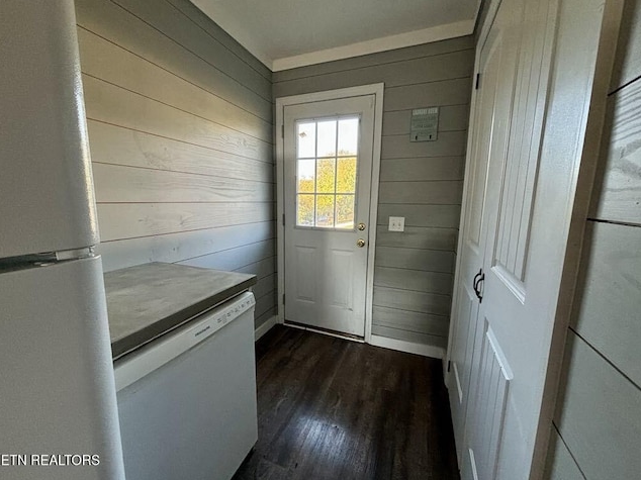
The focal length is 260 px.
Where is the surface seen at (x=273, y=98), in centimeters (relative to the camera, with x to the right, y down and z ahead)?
(-42, -128, 230)

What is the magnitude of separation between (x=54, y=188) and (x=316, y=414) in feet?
5.59

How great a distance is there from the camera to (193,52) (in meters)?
1.54

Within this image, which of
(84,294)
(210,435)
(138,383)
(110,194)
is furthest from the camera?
(110,194)

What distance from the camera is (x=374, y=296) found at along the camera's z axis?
87.9 inches

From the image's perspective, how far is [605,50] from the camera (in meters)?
0.39

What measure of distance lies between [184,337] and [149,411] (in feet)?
0.67

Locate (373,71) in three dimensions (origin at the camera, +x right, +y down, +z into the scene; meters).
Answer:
(0.41, -1.32, 1.99)

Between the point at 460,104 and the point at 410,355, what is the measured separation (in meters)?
1.97

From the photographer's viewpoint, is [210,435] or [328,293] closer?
[210,435]

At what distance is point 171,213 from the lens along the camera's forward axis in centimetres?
148

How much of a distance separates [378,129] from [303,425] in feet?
6.88

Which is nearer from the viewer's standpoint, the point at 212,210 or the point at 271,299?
the point at 212,210

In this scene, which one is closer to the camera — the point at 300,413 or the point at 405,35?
the point at 300,413

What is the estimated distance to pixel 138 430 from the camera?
2.28 feet

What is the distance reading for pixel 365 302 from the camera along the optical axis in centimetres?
227

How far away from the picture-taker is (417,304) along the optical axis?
82.9 inches

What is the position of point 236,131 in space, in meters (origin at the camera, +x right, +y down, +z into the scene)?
(-0.63, -0.81, 1.92)

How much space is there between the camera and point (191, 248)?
1619mm

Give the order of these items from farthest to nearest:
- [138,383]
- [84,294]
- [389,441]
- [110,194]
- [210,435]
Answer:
[389,441]
[110,194]
[210,435]
[138,383]
[84,294]

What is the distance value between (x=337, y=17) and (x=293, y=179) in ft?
3.86

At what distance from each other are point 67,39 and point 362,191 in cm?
192

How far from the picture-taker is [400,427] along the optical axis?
4.83 feet
